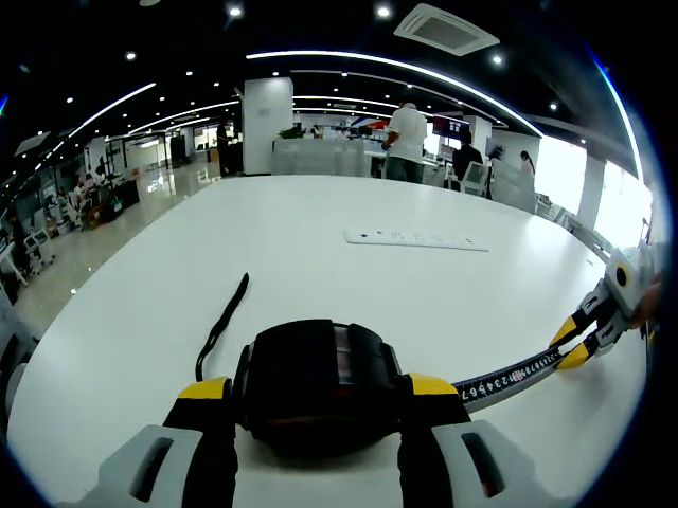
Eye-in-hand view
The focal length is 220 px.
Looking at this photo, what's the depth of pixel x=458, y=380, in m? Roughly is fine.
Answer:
0.15 m
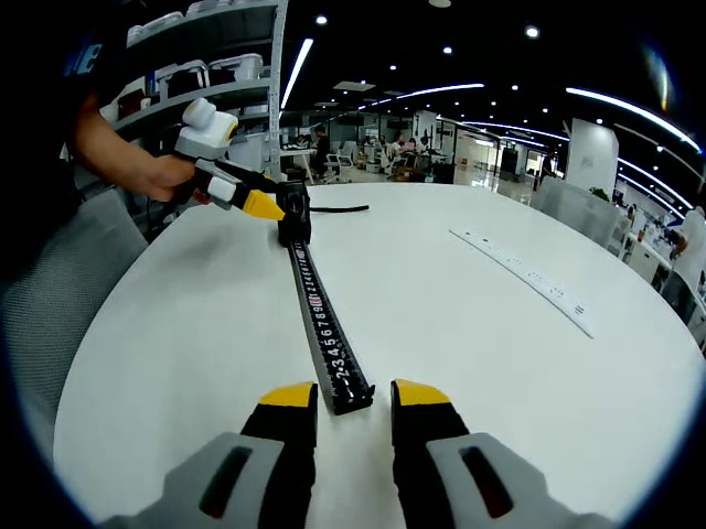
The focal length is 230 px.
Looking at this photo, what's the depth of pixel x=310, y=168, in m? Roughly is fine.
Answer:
4.45 m
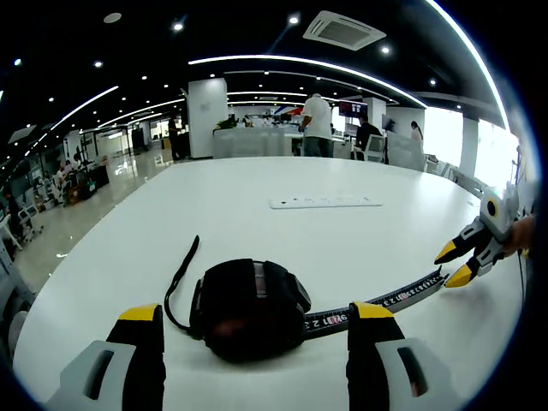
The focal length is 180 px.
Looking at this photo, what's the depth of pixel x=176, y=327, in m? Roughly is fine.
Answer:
0.14 m
